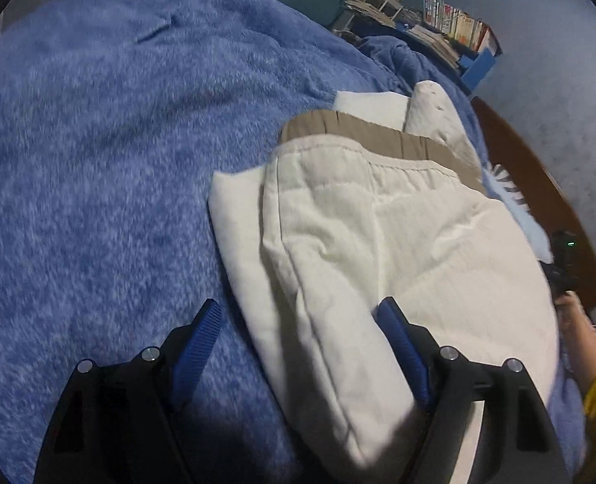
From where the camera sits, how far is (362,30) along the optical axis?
3.550ft

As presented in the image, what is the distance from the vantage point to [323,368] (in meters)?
0.079

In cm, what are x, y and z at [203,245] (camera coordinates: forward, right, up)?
(11.0, -4.3, -0.2)

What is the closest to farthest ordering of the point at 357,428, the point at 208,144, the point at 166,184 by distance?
1. the point at 357,428
2. the point at 166,184
3. the point at 208,144

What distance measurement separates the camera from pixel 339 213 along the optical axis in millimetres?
123

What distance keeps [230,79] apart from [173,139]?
0.094 metres

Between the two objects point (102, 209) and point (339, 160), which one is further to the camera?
point (339, 160)

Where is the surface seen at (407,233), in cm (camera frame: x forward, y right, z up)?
(15.1, 7.0, 0.6)

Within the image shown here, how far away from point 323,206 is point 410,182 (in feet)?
0.297

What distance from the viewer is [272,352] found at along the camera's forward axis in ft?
0.334

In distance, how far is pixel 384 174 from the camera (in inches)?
6.41

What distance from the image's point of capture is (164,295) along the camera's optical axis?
88 mm

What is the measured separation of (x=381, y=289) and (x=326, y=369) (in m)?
0.059

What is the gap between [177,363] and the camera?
6.6 centimetres

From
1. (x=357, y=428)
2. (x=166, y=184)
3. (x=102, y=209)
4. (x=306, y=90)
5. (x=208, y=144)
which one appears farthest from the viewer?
(x=306, y=90)

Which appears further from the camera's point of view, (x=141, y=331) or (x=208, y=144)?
(x=208, y=144)

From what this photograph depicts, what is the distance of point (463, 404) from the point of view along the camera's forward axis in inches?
1.83

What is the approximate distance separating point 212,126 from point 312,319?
0.483ft

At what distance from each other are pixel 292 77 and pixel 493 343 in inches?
13.41

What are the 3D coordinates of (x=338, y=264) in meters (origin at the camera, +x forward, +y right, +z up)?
(0.116, 0.019, -0.011)

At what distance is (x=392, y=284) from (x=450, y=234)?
79 millimetres

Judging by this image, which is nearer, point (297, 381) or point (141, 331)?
point (141, 331)

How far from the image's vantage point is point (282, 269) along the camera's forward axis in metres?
0.109
